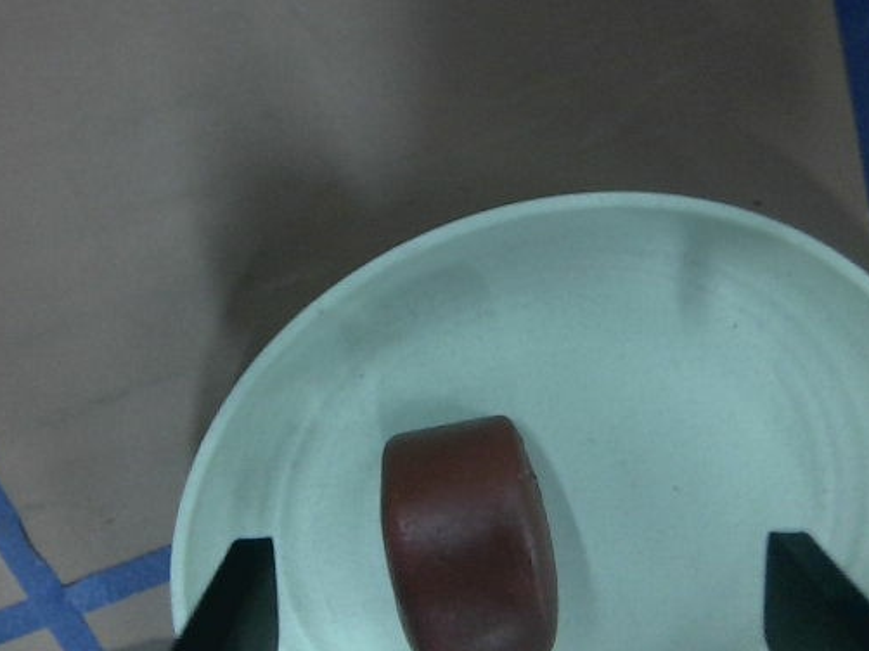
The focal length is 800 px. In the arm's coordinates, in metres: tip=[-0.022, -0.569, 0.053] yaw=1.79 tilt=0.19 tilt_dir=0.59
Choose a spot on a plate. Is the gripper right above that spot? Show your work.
Plate: pixel (715, 385)
Where the gripper would land: (503, 505)
Gap right in the picture ≈ 0.061 m
Gap up in the picture ≈ 0.010 m
Picture right, in the arm's axes = (cos(yaw), sin(yaw)) = (cos(1.79), sin(1.79)) = (-0.217, 0.976)
Picture up, in the arm's axes = (-sin(yaw), cos(yaw)) = (-0.976, -0.217)
Move = gap right × picture right + gap up × picture up = 0.061 × (-0.217, 0.976) + 0.010 × (-0.976, -0.217) = (-0.023, 0.057) m
Target = tip + move = (-0.022, -0.569) + (-0.023, 0.057) = (-0.045, -0.512) m
Distance to move = √((-0.023)² + 0.057²) = 0.061 m
Lined up (within 0.02 m)? 0.061 ≥ 0.02, so no
